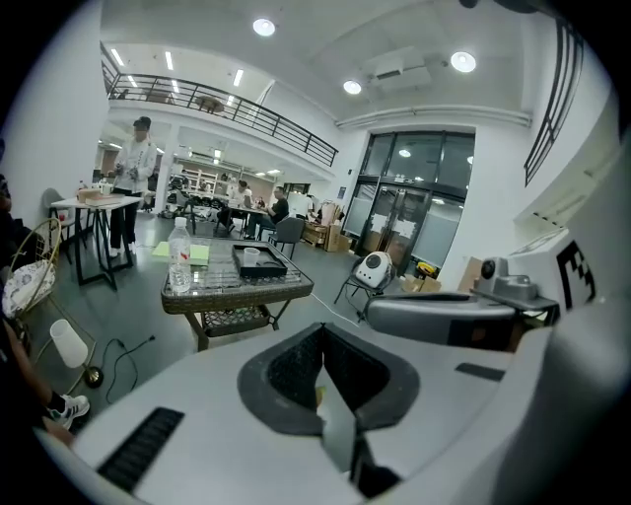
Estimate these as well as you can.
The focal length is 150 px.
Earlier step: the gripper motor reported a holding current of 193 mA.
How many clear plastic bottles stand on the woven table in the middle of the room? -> There is one clear plastic bottle.
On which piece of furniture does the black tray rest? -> On the woven table.
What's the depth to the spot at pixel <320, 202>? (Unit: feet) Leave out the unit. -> 18
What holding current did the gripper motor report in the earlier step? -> 193 mA.
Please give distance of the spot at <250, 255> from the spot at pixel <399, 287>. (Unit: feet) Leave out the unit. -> 11
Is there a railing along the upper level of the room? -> Yes, there is.
